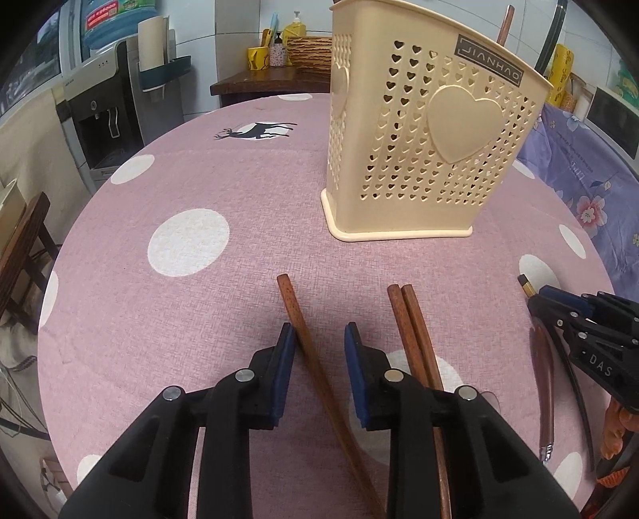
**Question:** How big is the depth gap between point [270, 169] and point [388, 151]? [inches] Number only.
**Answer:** 4.2

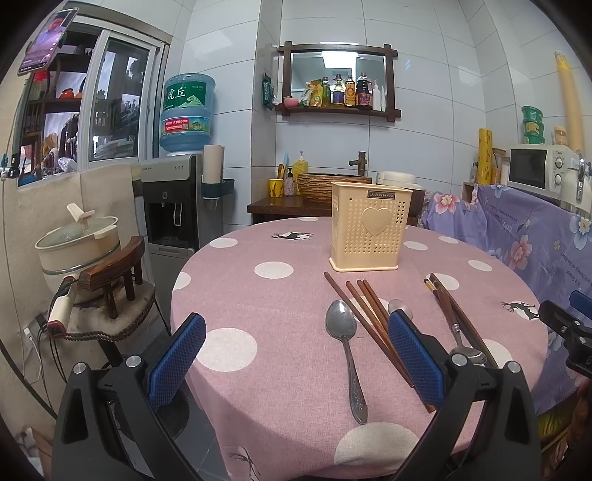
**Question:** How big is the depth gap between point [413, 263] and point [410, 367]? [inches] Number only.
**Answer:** 14.2

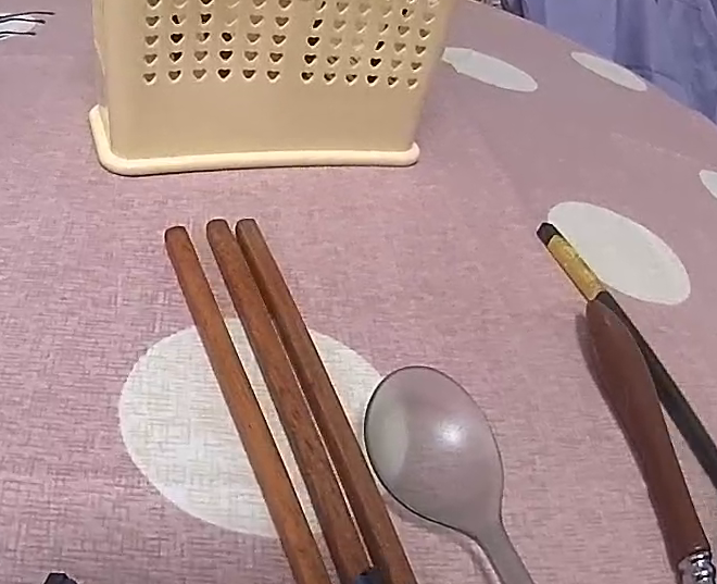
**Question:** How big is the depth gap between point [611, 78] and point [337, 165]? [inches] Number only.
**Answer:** 9.7

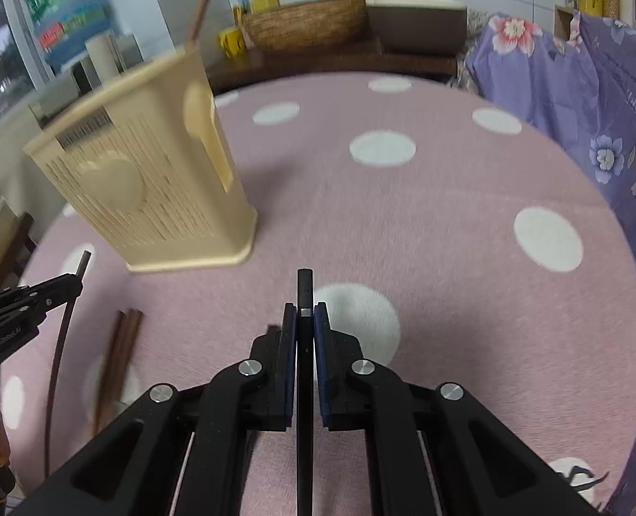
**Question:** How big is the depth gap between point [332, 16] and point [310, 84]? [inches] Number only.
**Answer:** 2.8

